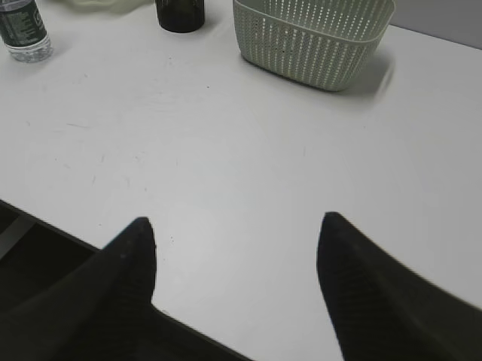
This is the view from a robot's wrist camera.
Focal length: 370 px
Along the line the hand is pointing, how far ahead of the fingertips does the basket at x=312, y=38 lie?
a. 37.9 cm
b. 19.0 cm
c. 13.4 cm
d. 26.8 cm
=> a. 37.9 cm
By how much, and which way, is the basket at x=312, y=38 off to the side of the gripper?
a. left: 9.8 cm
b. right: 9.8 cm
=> b. right: 9.8 cm
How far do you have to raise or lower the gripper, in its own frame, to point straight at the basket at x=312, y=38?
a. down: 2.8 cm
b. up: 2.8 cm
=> b. up: 2.8 cm
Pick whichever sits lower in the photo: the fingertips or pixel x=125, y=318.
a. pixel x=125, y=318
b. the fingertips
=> a. pixel x=125, y=318
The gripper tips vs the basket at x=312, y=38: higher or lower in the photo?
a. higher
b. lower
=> b. lower
